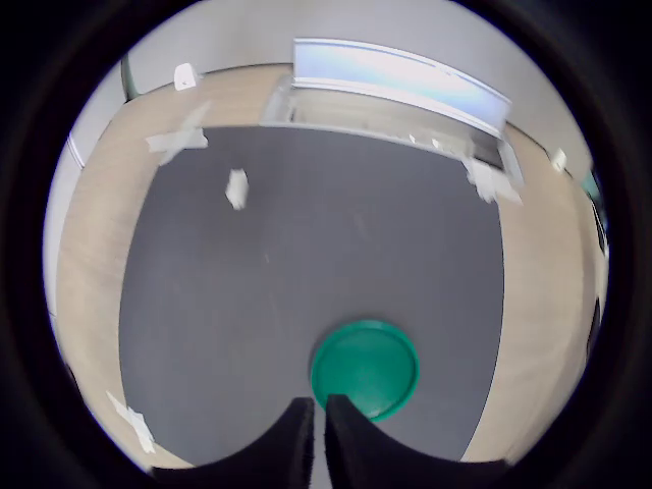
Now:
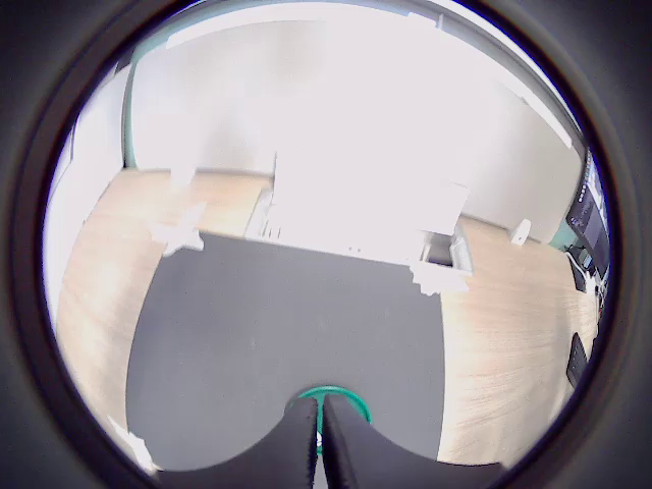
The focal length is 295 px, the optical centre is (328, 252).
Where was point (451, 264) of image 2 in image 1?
[503, 169]
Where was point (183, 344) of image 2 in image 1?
[177, 273]
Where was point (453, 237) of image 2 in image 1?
[501, 142]
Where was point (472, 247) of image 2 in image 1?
[519, 157]
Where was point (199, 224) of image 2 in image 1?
[203, 122]
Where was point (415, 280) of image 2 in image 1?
[469, 179]
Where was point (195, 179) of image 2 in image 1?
[201, 82]
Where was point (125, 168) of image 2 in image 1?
[128, 102]
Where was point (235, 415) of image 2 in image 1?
[241, 368]
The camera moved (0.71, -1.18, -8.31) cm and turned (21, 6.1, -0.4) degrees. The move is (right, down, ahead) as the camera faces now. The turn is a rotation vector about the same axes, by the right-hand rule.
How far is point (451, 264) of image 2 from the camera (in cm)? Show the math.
Same point in image 1: (503, 169)
Lens distortion: too large to triangulate
Estimated depth ≈ 43.8 cm
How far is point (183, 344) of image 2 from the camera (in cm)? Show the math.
Same point in image 1: (177, 273)
Lens distortion: too large to triangulate
Estimated depth ≈ 27.1 cm
